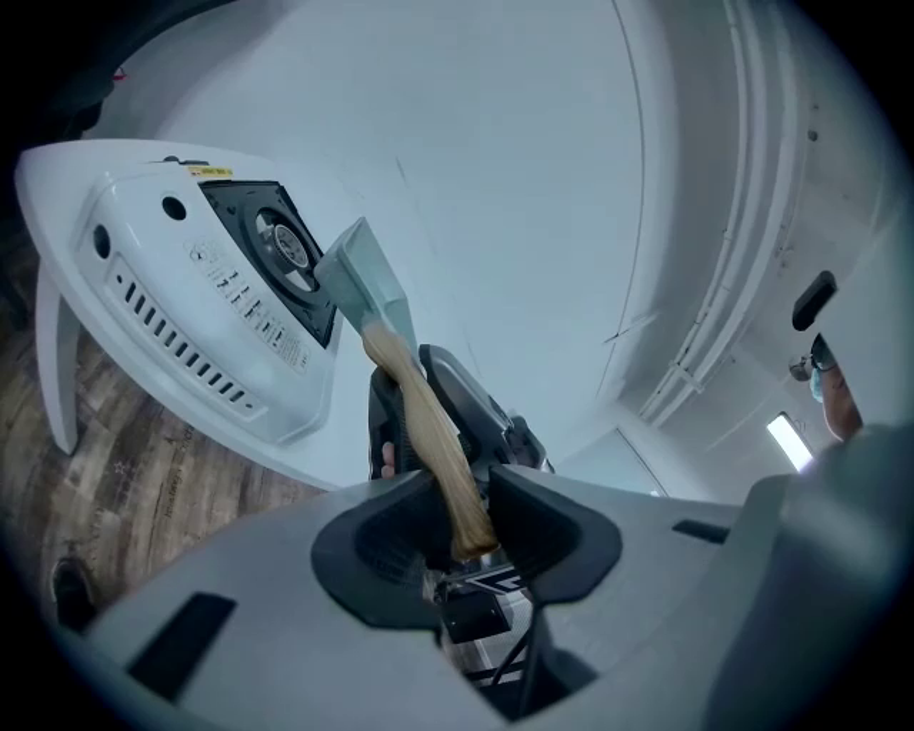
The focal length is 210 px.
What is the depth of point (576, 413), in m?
2.05
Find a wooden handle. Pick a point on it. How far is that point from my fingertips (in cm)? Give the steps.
Where the fingertips would meet: pixel (473, 463), depth ≈ 11.0 cm
Wooden handle: pixel (433, 437), depth ≈ 10.3 cm
Ahead = object depth - fingertip depth = 10.3 - 11.0 = -0.7 cm
Right of the fingertips ≈ -2.0 cm
Down from the fingertips ≈ -1.7 cm
Total distance = √(ahead² + right² + down²) = √((-0.7)² + (-2.0)² + (-1.7)²) = 2.7 cm
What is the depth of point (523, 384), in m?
1.35
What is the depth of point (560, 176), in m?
0.59
